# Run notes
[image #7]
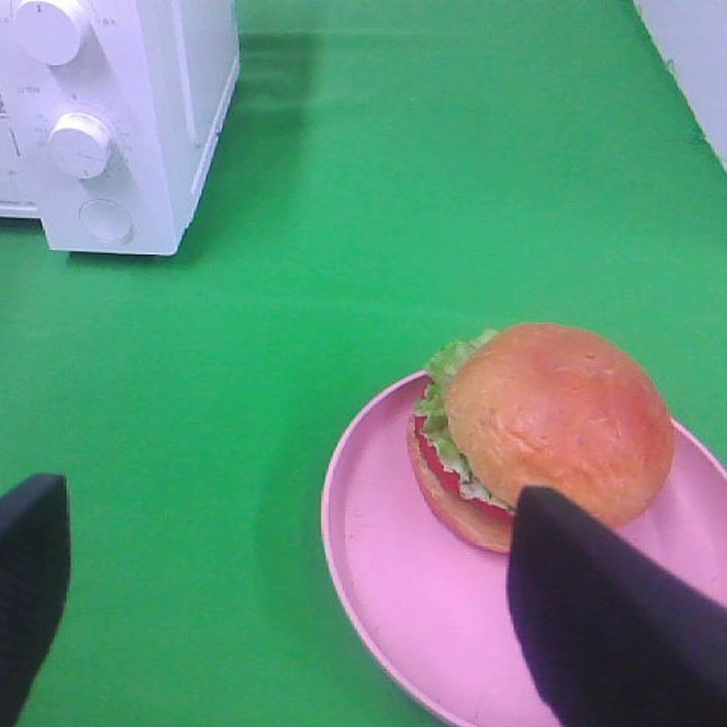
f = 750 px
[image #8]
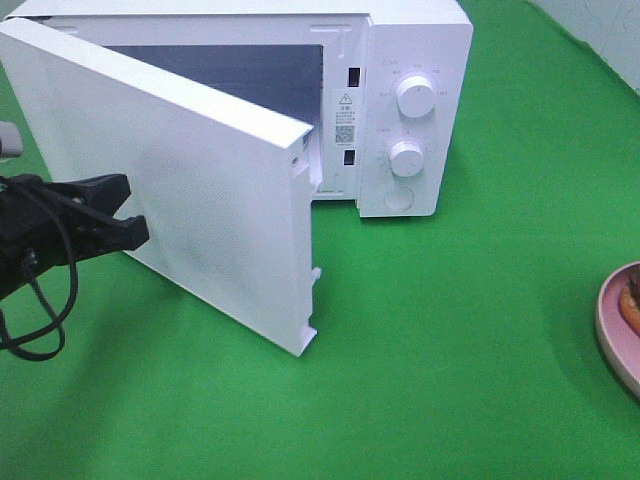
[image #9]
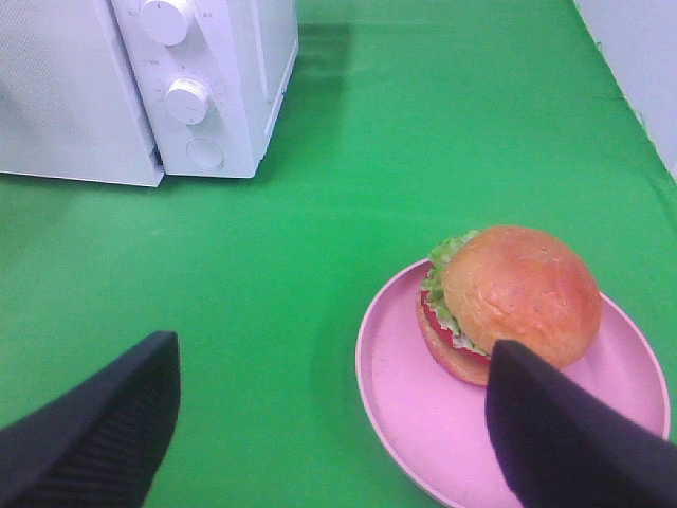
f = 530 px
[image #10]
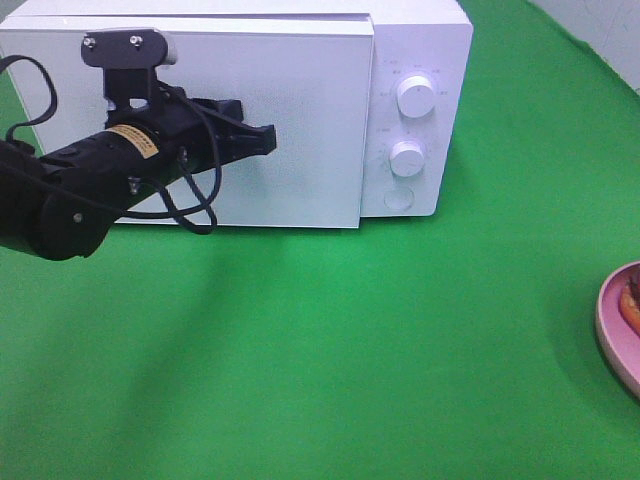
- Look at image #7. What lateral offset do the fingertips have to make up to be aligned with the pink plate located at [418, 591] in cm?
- right 6.2 cm
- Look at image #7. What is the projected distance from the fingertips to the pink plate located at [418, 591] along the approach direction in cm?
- approximately 19.2 cm
